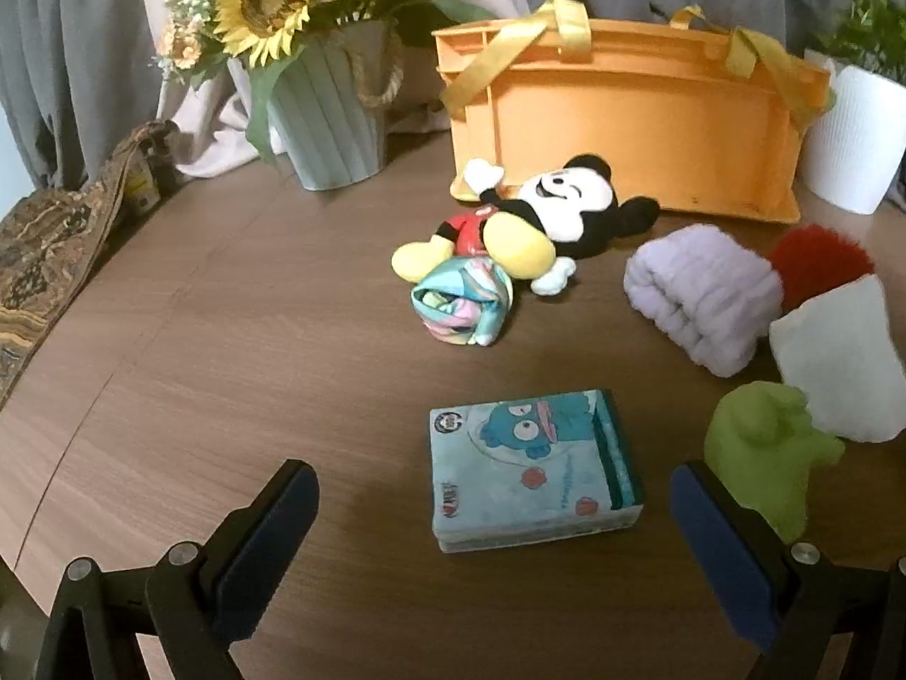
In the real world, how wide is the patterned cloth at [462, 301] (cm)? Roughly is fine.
5
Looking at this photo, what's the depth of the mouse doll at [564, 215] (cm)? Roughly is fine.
24
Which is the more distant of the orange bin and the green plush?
orange bin
